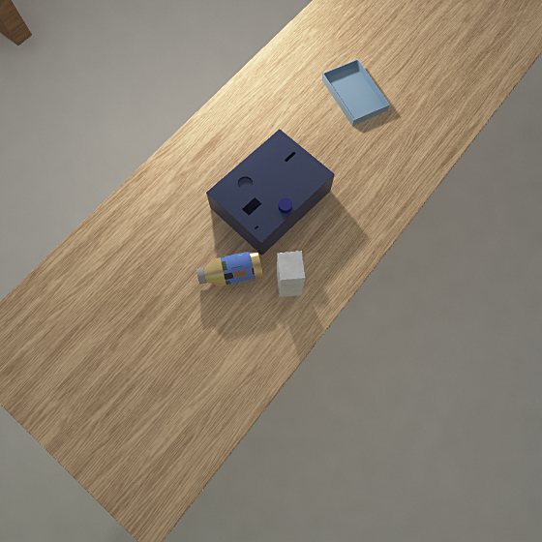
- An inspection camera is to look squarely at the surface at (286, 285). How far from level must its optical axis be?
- approximately 0°
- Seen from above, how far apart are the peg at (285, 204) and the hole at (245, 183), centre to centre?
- approximately 9.2 cm
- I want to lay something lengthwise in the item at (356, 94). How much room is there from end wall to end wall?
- approximately 13.6 cm
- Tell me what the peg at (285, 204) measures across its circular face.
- approximately 2.6 cm
